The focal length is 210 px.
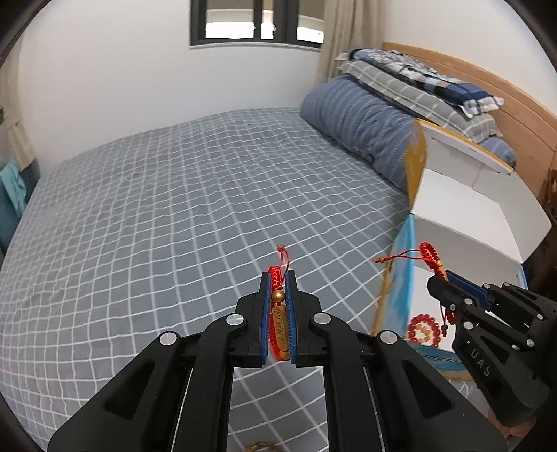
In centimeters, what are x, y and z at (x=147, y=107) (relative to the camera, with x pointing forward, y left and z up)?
(74.4, 59.9, 56.3)

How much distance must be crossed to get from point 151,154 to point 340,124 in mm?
750

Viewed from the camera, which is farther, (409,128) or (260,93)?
(260,93)

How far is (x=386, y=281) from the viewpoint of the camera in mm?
329

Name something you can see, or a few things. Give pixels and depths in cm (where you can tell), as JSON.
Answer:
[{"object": "red cord bracelet", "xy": [279, 309]}, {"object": "red bead bracelet", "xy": [423, 330]}, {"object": "grey checked bed", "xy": [181, 209], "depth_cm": 50.4}, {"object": "striped blue pillow", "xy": [359, 122], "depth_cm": 66.4}]

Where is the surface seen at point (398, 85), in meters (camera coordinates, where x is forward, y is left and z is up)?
(0.541, -0.428, 0.506)

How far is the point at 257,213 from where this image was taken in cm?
49.9

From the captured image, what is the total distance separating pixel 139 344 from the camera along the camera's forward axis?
24.5cm

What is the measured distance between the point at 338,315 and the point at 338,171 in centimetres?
50.4

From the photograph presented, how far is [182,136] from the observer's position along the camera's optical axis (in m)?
0.786

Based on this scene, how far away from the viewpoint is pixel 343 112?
70.6 centimetres

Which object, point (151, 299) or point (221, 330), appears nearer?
point (221, 330)

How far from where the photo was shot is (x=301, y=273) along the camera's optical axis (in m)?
0.369

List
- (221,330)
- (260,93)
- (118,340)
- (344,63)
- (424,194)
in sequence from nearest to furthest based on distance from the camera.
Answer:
(221,330), (118,340), (424,194), (344,63), (260,93)

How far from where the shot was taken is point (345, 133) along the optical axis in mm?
741

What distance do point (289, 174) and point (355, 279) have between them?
397mm

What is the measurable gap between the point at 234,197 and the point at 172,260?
23.6 cm

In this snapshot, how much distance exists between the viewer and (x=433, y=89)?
1.448 feet
